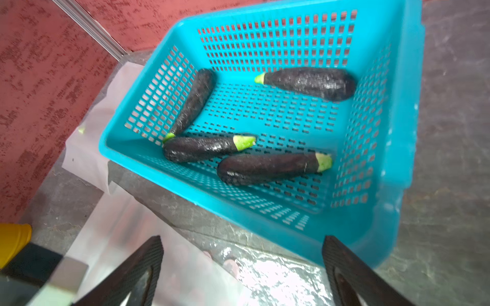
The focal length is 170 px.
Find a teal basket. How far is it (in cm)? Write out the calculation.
Position in the image: (363, 36)
Endpoints: (116, 111), (416, 136)
Span in pixels = √((416 − 116)² + (136 − 111)²) = 301 px
Physical span ≈ 35.3 cm
Depth = focal length × physical span / span in pixels = 170 × 35.3 / 301 = 19.9 cm
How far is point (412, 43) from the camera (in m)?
0.146
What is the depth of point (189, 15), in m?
0.449
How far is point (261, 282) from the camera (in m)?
0.205
